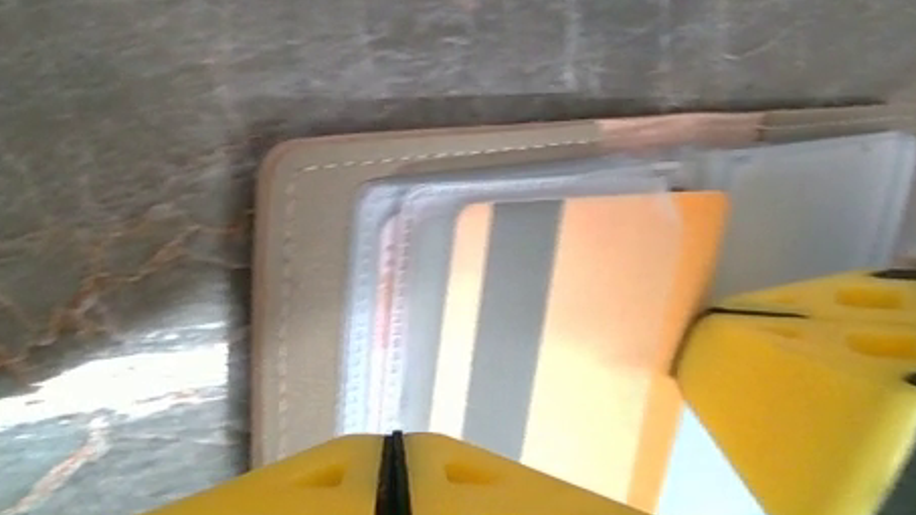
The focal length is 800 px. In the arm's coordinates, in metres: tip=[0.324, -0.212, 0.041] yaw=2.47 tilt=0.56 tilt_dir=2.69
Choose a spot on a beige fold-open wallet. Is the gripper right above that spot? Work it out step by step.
Beige fold-open wallet: pixel (302, 295)
Going straight down, the gripper lands at: (292, 357)
Gap right in the image ≈ 0.002 m
Gap up in the image ≈ 0.009 m
Image right, in the arm's axes = (cos(yaw), sin(yaw)) = (cos(2.47), sin(2.47)) = (-0.783, 0.622)
Image up, in the arm's axes = (-sin(yaw), cos(yaw)) = (-0.622, -0.783)
Move = gap right * image right + gap up * image up = 0.002 * (-0.783, 0.622) + 0.009 * (-0.622, -0.783) = (-0.007, -0.006) m
Target = tip + move = (0.324, -0.212) + (-0.007, -0.006) = (0.317, -0.218) m
Distance to move = sqrt((-0.007)^2 + (-0.006)^2) = 0.009 m
Lined up (within 0.02 m)? 0.009 < 0.02, so yes
